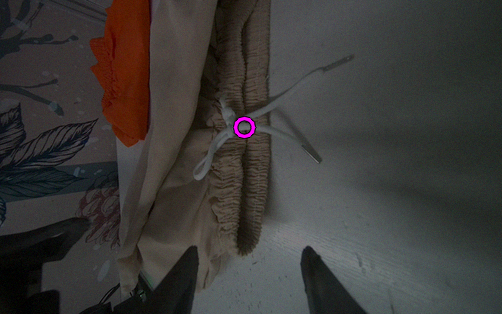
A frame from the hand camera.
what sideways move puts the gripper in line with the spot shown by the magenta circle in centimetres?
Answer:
left 0.3 cm
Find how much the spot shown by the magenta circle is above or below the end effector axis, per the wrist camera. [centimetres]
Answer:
up 3.6 cm
